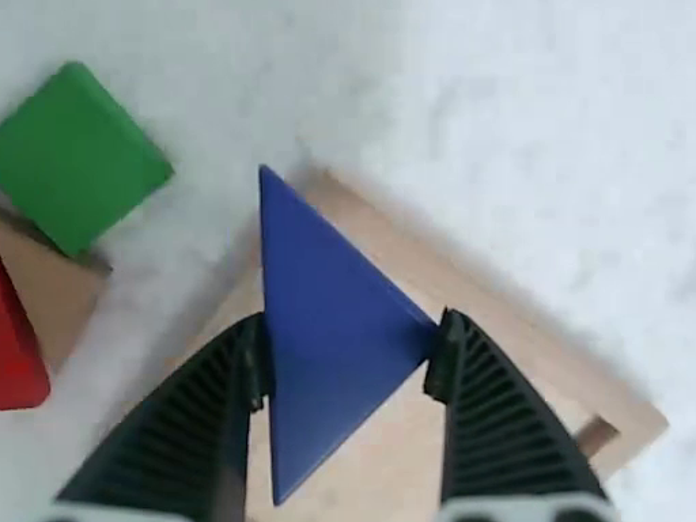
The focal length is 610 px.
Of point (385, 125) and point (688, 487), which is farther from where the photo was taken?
point (688, 487)

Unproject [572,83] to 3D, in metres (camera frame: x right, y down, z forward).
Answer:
(0.052, -0.041, 0.141)

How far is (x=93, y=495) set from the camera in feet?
0.27

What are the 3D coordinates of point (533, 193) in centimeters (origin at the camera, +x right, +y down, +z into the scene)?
(4.6, -1.7, 15.1)

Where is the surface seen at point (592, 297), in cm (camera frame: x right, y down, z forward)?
(6.5, 1.0, 16.2)

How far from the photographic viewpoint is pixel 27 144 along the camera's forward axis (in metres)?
0.14

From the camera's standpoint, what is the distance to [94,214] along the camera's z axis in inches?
5.78

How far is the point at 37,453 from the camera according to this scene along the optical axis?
0.595 feet

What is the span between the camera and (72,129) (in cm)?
13.8

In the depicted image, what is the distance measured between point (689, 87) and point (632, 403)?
0.08 metres

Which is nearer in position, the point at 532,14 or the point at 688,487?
the point at 532,14

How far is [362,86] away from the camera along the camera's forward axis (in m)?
0.14

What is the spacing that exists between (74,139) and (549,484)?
12.0 centimetres

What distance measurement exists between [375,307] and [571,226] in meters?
0.06

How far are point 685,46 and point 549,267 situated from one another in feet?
0.20

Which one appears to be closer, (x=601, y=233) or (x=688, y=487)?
(x=601, y=233)

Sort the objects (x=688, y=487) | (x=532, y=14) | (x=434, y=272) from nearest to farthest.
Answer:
(x=532, y=14) < (x=434, y=272) < (x=688, y=487)

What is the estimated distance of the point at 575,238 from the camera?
0.511 feet

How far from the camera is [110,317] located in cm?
16.5

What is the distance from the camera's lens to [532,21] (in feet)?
0.45

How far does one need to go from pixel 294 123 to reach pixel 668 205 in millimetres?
95

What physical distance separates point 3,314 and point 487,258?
0.409 feet

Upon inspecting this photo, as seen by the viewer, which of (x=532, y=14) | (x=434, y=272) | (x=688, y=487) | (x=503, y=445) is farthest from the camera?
(x=688, y=487)
